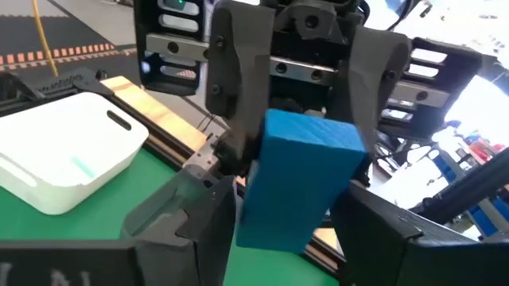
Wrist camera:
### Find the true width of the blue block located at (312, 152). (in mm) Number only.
32

